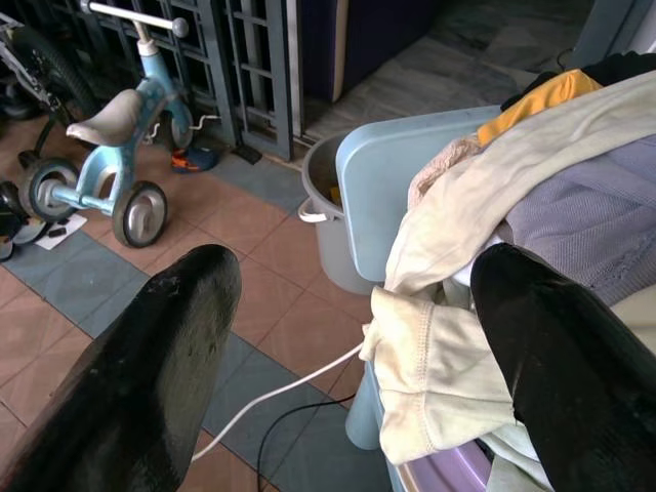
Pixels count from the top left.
the hanging cream cuff at 431,370 camera distance (centimetres): 24.9
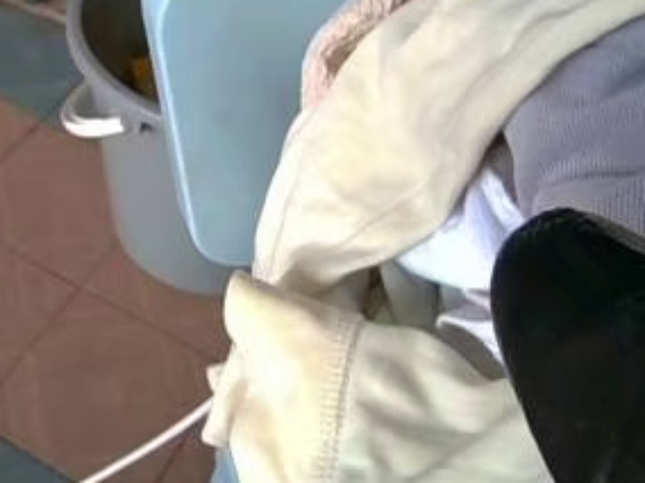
pixel 325,7 camera distance (centimetres): 39.7
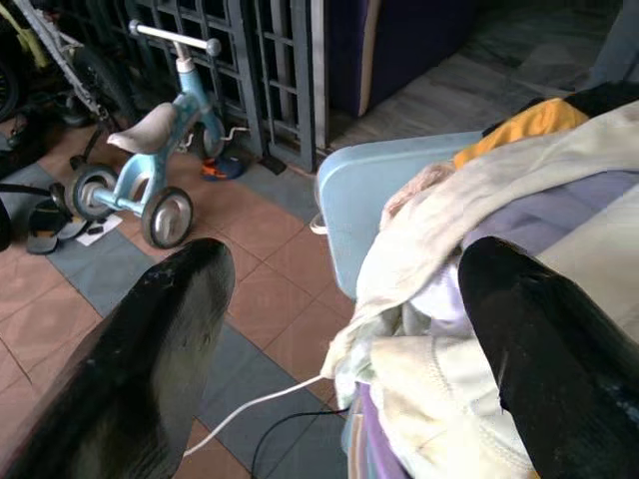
pixel 368,421 camera distance (centimetres): 25.8
